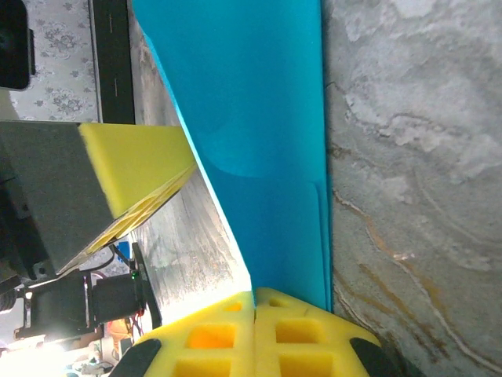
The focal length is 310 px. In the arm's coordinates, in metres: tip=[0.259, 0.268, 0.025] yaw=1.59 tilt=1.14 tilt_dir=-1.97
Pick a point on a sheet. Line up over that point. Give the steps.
Sheet: pixel (258, 118)
Spot straight below the gripper: (290, 296)
Error right in the picture ≈ 0.011 m (measured parallel to the ground, though from here the point appears left of the landing spot)
Error up in the picture ≈ 0.055 m
Picture right, in the arm's axes = (cos(yaw), sin(yaw)) = (cos(1.59), sin(1.59)) = (-0.019, 1.000)
Picture up, in the arm's axes = (-sin(yaw), cos(yaw)) = (-1.000, -0.019)
Move = error right * picture right + error up * picture up = 0.011 * (-0.019, 1.000) + 0.055 * (-1.000, -0.019) = (-0.055, 0.010) m
New position = tip + move = (0.259, 0.268) + (-0.055, 0.010) = (0.204, 0.278) m
Distance to move = sqrt((-0.055)^2 + 0.010^2) = 0.056 m
Lined up before the move (within 0.02 m)? 0.056 >= 0.02, so no
